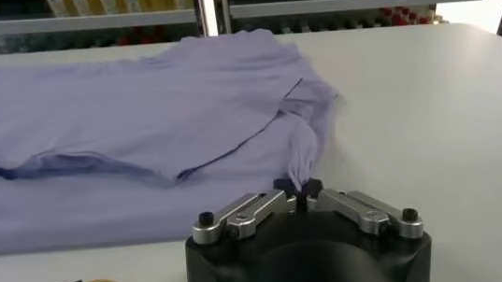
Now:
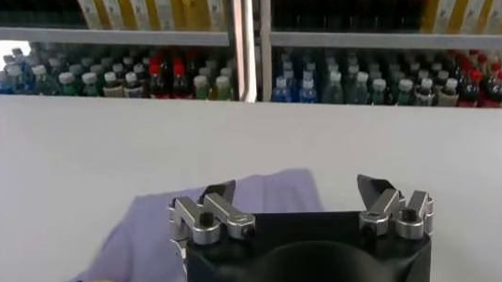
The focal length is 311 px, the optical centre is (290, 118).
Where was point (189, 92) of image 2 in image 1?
hidden
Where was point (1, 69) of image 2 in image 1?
out of view
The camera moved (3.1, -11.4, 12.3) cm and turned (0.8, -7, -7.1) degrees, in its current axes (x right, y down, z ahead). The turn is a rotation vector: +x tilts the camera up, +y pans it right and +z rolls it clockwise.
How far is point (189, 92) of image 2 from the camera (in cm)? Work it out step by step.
Same point in image 1: hidden, so can't triangulate
Depth ≈ 96.8 cm
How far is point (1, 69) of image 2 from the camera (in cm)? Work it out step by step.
Same point in image 1: out of view, so can't triangulate
Depth ≈ 104.8 cm
